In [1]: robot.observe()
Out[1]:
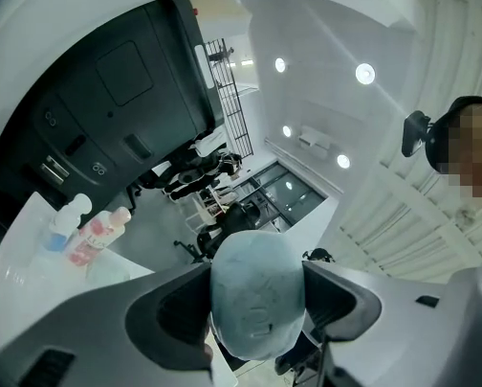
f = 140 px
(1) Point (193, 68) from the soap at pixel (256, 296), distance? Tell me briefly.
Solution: I get 0.54m.
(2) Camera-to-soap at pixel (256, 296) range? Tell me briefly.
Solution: Its depth is about 0.08m.
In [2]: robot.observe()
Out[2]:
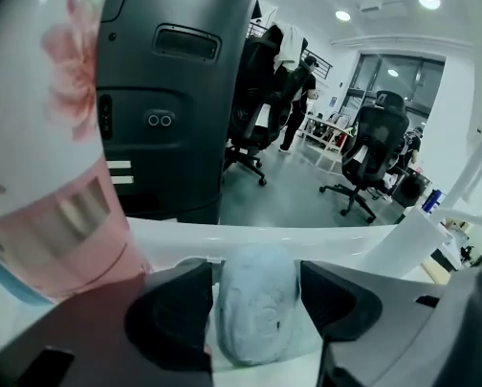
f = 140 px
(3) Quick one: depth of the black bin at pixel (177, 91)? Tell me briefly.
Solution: It's 0.24m away.
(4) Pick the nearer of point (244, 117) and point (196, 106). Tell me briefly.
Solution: Point (196, 106), it seems.
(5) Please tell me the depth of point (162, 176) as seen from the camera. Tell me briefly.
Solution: The depth is 0.33m.
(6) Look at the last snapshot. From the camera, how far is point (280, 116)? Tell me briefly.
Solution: 0.98m, roughly.
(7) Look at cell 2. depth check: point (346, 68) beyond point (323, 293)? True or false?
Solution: true
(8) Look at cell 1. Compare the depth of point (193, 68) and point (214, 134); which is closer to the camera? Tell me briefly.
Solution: It looks like point (193, 68) is nearer.
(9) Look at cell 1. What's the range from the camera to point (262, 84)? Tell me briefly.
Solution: The depth is 5.35m.
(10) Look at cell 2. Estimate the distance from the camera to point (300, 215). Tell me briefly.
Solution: It's roughly 1.06m from the lens.
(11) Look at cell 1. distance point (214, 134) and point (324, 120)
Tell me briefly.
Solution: Best guess: 4.84m.
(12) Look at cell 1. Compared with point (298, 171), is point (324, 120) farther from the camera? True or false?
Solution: false
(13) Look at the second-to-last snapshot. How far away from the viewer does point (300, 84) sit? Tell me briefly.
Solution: 4.10m or so.
